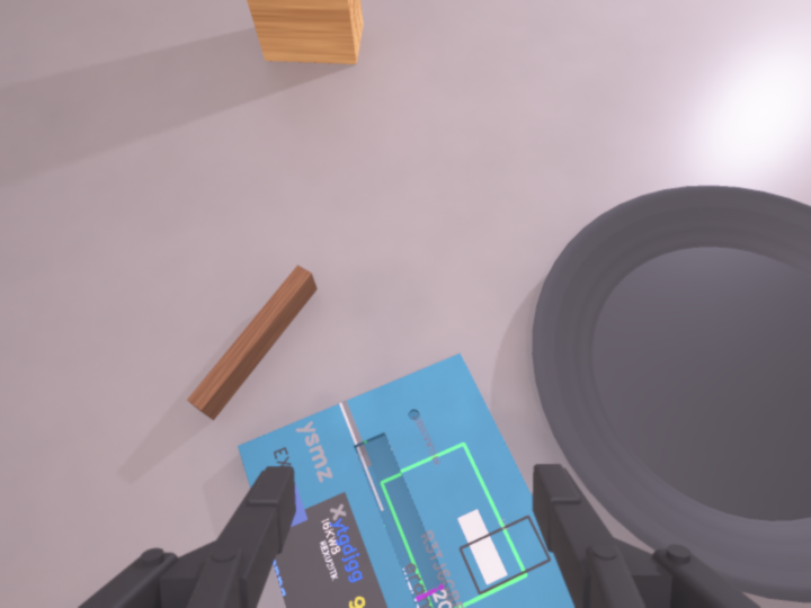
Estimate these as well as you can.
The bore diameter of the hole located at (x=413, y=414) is 0.6cm.
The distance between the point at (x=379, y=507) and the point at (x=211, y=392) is 10.8cm.
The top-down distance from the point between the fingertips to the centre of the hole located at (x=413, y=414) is 6.1cm.
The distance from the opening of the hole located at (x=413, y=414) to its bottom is 0.4cm.
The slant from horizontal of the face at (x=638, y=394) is 0°.
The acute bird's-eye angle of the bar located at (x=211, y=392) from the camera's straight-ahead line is 37°.
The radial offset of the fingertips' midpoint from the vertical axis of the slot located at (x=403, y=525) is 0.9cm.
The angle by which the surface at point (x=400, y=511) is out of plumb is 90°.
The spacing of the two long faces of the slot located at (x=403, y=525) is 1.8cm.
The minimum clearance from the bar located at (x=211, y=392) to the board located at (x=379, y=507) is 2.5cm.
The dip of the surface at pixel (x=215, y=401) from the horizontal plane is 89°.
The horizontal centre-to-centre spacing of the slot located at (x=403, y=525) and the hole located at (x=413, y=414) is 5.7cm.
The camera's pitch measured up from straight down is 26°.
